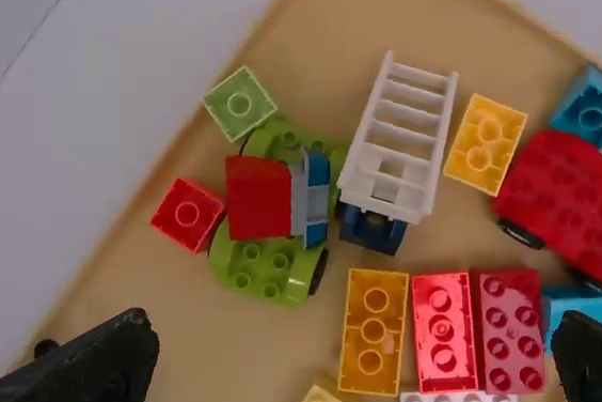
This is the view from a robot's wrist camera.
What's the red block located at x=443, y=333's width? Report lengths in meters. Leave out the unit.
0.032
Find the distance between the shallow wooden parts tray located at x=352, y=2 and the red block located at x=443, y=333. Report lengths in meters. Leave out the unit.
0.202
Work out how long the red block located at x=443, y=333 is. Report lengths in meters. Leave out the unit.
0.065
